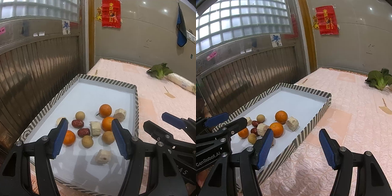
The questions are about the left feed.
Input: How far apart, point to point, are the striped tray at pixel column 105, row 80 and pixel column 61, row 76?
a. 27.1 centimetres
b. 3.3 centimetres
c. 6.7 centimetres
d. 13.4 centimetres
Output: a.
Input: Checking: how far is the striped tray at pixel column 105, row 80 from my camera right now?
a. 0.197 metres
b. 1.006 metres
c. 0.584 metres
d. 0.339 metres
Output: d.
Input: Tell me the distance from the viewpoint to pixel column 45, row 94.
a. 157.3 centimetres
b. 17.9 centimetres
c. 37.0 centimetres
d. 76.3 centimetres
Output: c.
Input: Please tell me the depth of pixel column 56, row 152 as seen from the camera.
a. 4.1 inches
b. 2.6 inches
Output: b.
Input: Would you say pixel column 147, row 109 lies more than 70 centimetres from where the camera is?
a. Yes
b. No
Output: b.
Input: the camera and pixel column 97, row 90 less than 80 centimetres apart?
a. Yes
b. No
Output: a.
